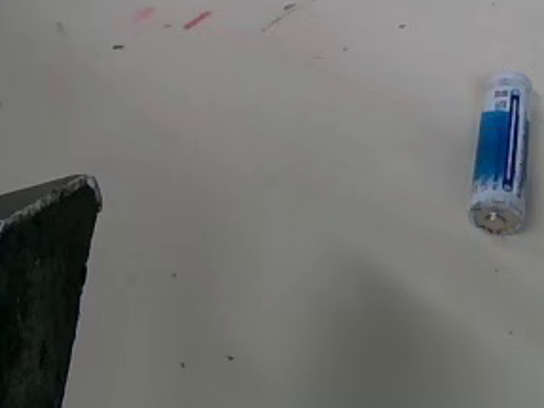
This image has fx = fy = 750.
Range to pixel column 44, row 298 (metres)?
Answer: 0.082 metres from the camera.
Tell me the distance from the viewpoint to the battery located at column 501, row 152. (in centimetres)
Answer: 18.4 centimetres.
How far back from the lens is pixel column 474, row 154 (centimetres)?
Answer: About 20.3 centimetres.
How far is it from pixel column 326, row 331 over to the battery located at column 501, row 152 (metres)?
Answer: Around 0.062 metres.
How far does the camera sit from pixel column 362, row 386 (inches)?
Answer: It's about 6.4 inches away.
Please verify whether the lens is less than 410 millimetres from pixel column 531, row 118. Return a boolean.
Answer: True
